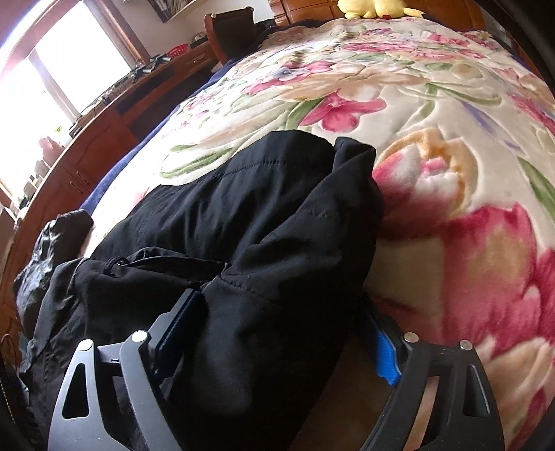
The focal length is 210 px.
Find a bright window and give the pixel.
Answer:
[52, 69]

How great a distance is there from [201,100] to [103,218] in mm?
421

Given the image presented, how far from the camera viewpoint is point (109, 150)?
77.0 centimetres

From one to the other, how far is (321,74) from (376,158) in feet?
0.841

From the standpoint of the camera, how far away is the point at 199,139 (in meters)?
0.288

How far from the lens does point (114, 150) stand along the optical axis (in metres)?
0.794

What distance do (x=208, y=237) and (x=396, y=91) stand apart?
0.268 meters

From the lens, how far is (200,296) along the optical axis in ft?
0.330

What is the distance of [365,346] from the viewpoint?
83 mm

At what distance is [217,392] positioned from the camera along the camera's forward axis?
62mm

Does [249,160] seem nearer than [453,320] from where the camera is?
No

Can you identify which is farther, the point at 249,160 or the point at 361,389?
the point at 249,160

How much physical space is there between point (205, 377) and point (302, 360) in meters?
0.039

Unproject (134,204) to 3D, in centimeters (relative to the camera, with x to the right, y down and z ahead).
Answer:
(-20.6, -4.5, 26.3)

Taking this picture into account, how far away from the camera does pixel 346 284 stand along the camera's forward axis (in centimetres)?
8.5

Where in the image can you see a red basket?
(178, 51)

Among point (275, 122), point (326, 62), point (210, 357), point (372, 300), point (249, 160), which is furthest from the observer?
point (326, 62)

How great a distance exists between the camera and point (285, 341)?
0.075m

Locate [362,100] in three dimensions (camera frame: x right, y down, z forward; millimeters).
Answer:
(100, -158, 202)
